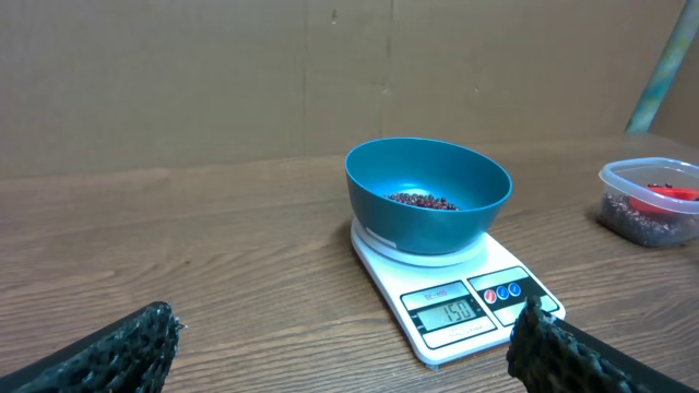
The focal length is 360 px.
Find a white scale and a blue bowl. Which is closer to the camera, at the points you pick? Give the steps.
White scale: at (454, 294), depth ≈ 32.3 cm
Blue bowl: at (413, 165), depth ≈ 44.0 cm
Compare the depths: 32.3 < 44.0
Closer to the camera: white scale
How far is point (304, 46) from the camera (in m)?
0.556
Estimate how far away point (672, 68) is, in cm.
83.4
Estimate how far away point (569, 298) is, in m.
0.357
